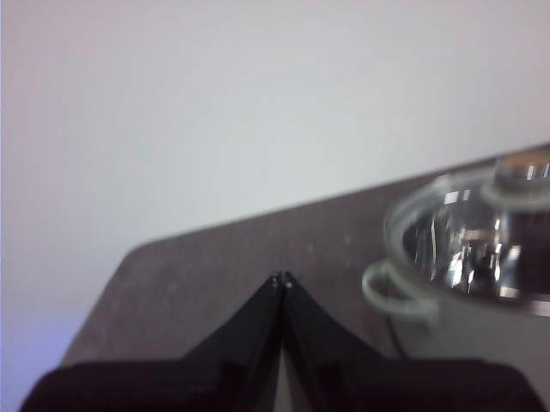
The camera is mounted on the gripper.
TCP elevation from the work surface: 26.6 cm
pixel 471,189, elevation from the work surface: 13.7 cm
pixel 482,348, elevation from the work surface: 10.7 cm
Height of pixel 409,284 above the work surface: 13.2 cm
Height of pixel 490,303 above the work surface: 14.6 cm
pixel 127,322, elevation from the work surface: 0.0 cm
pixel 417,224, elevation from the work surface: 12.7 cm
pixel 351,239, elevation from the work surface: 0.0 cm
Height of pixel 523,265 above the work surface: 6.8 cm
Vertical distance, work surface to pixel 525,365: 10.2 cm
